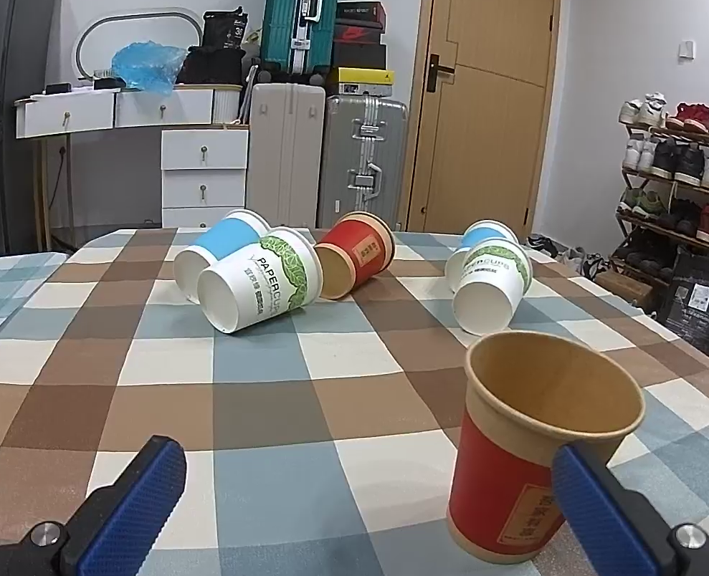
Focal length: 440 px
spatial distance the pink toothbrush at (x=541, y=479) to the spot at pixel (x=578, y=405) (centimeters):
Not in view.
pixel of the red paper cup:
(x=522, y=458)
